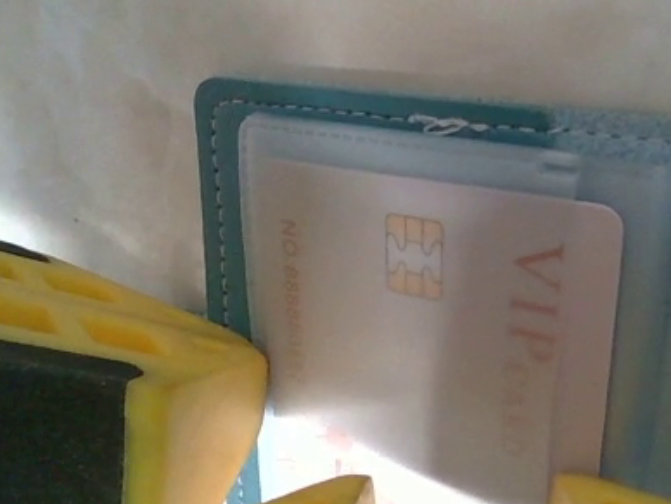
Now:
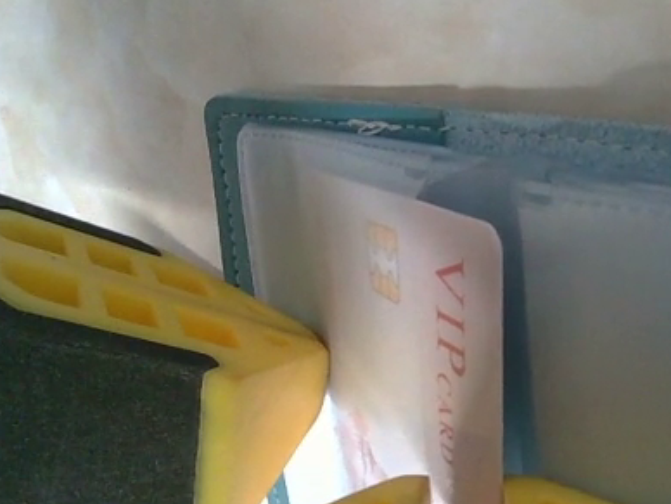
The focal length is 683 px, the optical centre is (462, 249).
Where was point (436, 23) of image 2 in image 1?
[562, 17]
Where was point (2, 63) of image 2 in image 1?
out of view
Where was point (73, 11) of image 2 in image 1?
out of view
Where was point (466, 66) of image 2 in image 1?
[599, 70]
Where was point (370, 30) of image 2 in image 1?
[463, 24]
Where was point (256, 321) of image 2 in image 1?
moved
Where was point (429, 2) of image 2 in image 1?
out of view
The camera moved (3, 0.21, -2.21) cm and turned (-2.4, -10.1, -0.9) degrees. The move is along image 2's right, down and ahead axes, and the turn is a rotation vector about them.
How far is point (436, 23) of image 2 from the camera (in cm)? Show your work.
In image 1: (562, 17)
Lens distortion: small
Without the rotation = (562, 17) rotated by (2.4, 10.1, 0.9) degrees = (696, -24)
Parallax in x = 696 − 436 = 260 px
Pixels from centre = 696 − 462 = 234 px
Depth = (focal length × move right − pixels from centre × move ahead) / parallax = (683 × 3 − 234 × (-2.21)) / 260 = (2049 − (-517.14)) / 260 = 2566.14 / 260 = 9.9 cm
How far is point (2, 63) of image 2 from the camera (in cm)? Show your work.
In image 1: out of view, so can't triangulate
Estimated depth ≈ 18.5 cm
